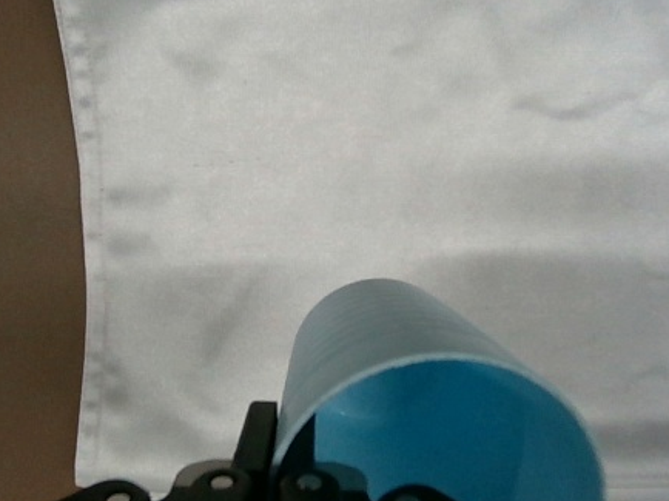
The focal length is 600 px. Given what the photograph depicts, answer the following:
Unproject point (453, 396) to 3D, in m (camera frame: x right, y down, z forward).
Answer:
(0.041, 0.050, 0.207)

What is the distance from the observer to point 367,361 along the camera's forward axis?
0.133 metres

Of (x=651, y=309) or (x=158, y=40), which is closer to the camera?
(x=158, y=40)

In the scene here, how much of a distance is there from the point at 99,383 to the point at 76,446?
0.042 m

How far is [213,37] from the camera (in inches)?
11.69

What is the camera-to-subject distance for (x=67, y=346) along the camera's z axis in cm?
31.9

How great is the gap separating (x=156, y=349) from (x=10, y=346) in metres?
0.082

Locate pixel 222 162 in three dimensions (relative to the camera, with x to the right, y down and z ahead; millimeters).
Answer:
(-58, -46, 306)

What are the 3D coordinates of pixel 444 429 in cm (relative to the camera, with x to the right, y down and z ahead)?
(3.7, 6.0, 20.3)

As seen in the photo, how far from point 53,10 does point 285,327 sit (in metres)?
0.206

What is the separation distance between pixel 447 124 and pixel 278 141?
0.088 metres

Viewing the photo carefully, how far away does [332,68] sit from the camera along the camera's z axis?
301 millimetres

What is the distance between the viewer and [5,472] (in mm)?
327

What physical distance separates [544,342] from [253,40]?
0.218 m

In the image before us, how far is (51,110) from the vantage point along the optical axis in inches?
12.05

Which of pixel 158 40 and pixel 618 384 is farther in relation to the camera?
pixel 618 384

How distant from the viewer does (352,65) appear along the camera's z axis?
30.1 centimetres

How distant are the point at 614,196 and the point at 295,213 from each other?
166 millimetres

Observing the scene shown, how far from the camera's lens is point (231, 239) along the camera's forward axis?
311 millimetres

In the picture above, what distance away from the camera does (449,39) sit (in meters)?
0.301
